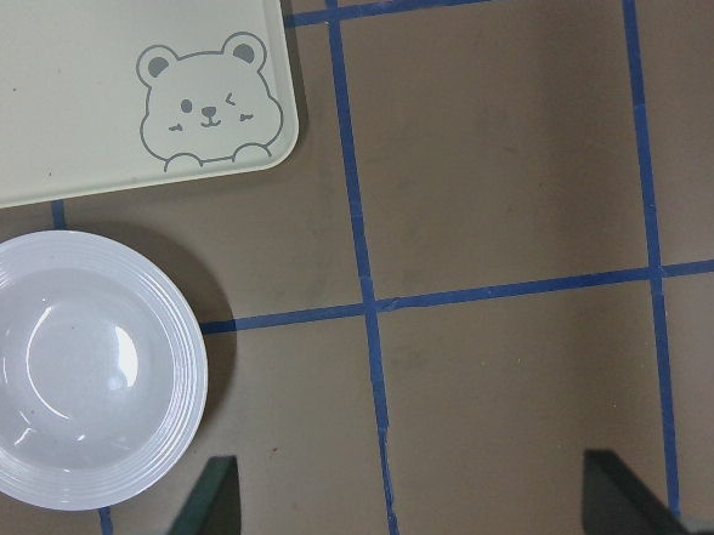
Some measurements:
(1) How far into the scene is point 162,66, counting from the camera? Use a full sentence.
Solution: Point 162,66 has a depth from the camera of 45.5 centimeters.
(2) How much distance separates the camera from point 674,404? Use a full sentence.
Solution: Seen from the camera, point 674,404 lies at a depth of 47.3 centimeters.
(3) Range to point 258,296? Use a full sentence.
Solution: The estimated depth of point 258,296 from the camera is 47.3 centimeters.
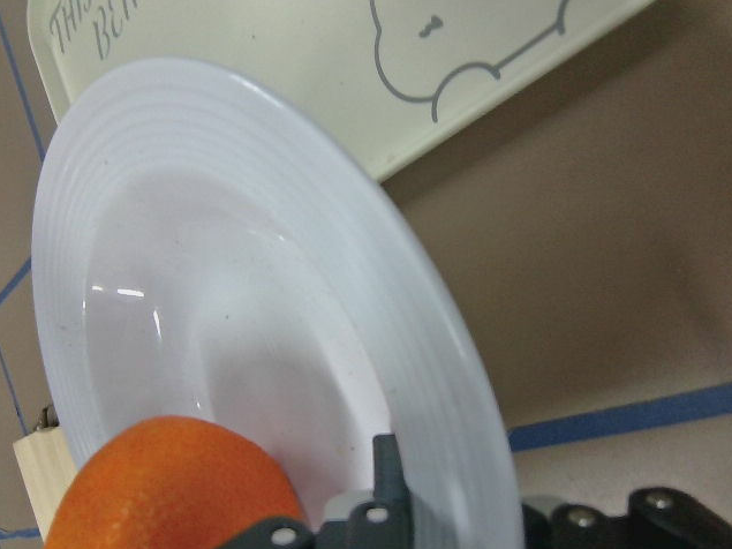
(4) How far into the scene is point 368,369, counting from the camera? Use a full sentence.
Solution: Point 368,369 has a depth from the camera of 16.5 centimeters.
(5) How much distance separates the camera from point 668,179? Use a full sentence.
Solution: Seen from the camera, point 668,179 lies at a depth of 17.3 centimeters.
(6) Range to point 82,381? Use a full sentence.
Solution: The estimated depth of point 82,381 from the camera is 21.8 centimeters.
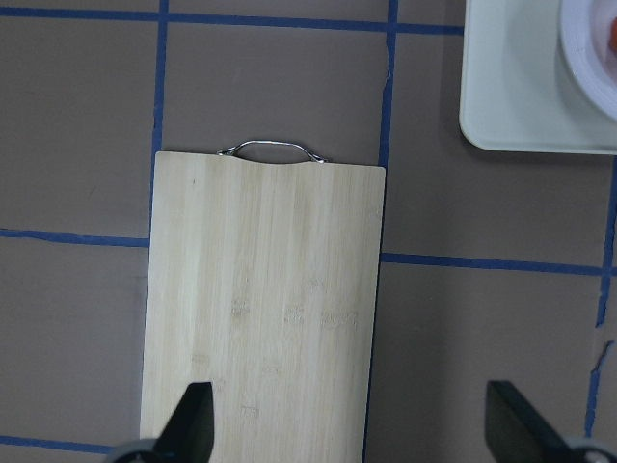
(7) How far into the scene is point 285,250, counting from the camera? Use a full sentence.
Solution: Point 285,250 has a depth from the camera of 47.6 centimeters.
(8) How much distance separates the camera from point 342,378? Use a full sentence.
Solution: Seen from the camera, point 342,378 lies at a depth of 48.0 centimeters.
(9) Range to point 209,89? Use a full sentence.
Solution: The estimated depth of point 209,89 from the camera is 47.8 centimeters.
